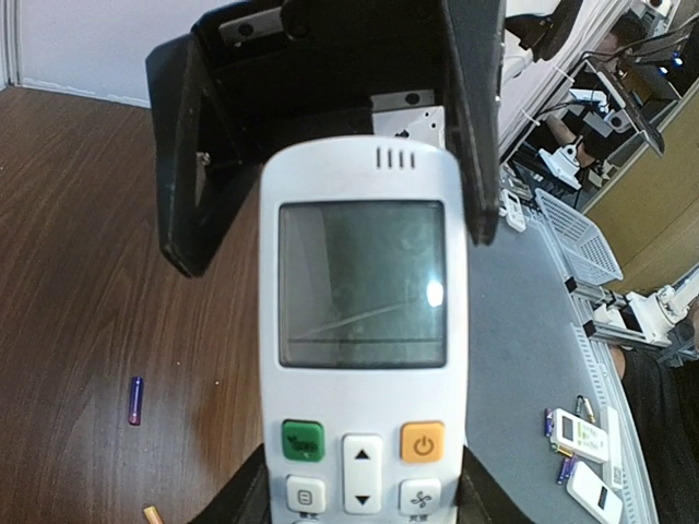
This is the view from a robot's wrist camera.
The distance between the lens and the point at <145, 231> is 0.385 m.
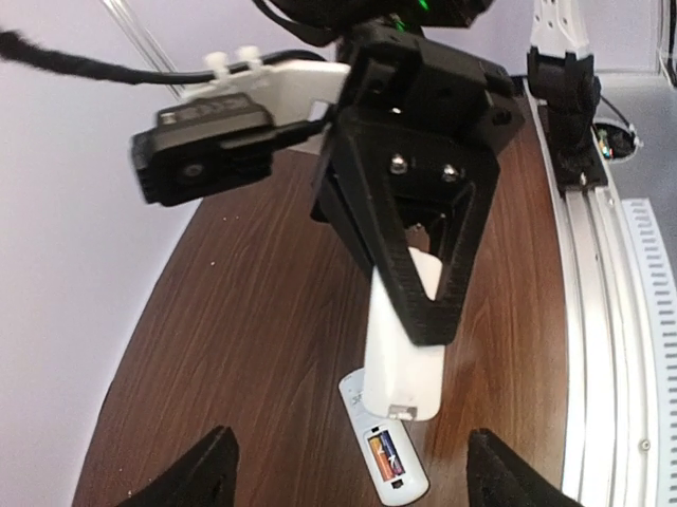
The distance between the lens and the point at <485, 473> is 0.077 m.
